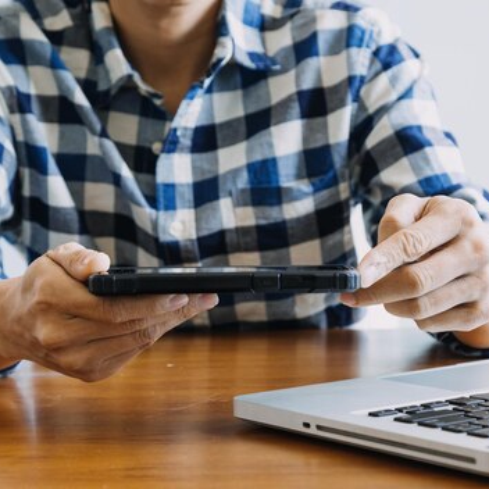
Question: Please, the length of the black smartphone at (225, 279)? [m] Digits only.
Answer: 0.16

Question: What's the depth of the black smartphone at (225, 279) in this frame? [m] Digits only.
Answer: 0.99

